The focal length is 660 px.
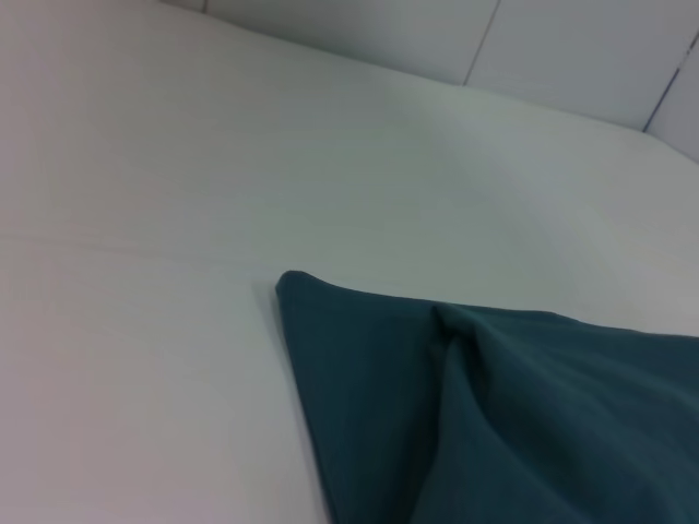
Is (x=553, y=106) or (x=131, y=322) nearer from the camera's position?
(x=131, y=322)

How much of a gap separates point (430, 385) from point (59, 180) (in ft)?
0.808

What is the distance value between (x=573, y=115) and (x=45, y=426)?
1029mm

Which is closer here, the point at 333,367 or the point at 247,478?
the point at 247,478

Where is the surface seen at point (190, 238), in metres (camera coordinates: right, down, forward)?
(-0.088, -0.016, 0.386)

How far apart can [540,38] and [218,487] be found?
3.106ft

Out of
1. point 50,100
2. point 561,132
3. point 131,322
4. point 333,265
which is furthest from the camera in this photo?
point 561,132

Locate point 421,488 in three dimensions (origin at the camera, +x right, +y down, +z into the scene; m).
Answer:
(0.032, 0.091, 0.274)

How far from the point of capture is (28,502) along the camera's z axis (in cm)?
21.5

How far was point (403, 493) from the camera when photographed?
0.882 ft

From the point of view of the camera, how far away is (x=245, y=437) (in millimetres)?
268

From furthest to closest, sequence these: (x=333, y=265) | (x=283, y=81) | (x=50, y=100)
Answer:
(x=283, y=81) > (x=50, y=100) > (x=333, y=265)

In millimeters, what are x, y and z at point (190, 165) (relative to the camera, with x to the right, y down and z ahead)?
(-107, -72, 471)

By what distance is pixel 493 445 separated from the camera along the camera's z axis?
0.991 ft

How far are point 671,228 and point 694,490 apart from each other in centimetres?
45.9

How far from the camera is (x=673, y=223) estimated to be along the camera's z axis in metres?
0.742

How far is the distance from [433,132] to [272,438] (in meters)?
0.539

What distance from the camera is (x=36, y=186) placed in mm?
382

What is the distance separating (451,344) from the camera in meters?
0.363

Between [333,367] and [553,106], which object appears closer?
[333,367]

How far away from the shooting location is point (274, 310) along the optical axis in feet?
1.153

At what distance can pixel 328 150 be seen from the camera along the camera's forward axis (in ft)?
1.939

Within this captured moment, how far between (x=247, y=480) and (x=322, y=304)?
0.439 ft
